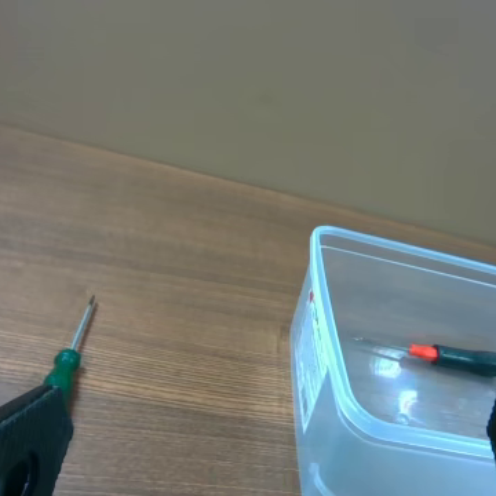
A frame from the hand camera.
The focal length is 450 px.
### In an upside-down mirrored copy of this picture, flipped only top to bottom, which half holds the part of the container at 412,445: right or left?
Options: left | right
right

### If the screwdriver at 66,363 were shoved to the right across the picture, would it head toward the edge or the middle?
Options: the edge | the middle
the middle

### From the wrist camera's view, on which side of the gripper, left or right, could another object sit without sharing the screwdriver at 66,363's side?
Options: right | left
right

